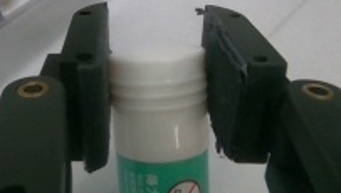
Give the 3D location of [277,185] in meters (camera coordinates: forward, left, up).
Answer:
(0.085, -0.023, -0.019)

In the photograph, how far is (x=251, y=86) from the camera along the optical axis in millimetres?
83

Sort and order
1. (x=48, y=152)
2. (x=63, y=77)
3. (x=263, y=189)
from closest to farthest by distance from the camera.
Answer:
1. (x=48, y=152)
2. (x=63, y=77)
3. (x=263, y=189)

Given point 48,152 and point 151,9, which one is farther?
point 151,9

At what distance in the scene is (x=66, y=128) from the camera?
69 mm

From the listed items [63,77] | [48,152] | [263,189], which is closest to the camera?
[48,152]

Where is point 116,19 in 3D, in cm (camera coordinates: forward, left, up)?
(16.5, 2.5, 3.6)

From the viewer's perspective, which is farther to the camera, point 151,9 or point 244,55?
point 151,9

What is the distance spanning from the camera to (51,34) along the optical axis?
0.156 metres

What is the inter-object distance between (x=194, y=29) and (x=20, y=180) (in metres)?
0.129

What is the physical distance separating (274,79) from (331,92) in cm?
1.2

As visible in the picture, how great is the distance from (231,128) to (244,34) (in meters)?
0.025

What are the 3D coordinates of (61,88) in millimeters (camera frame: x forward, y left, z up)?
(78, 24, 2)

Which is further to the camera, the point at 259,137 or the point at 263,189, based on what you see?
the point at 263,189

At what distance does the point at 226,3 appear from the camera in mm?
180

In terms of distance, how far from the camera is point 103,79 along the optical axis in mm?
84

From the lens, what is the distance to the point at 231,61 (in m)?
0.088

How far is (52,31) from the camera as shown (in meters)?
0.157

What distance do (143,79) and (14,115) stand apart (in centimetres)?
3.7

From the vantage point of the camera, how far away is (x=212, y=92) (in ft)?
0.333

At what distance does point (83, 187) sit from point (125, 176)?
0.043 m

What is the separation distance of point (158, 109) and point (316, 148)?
1.65 inches

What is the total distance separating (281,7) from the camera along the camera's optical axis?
18.6 centimetres
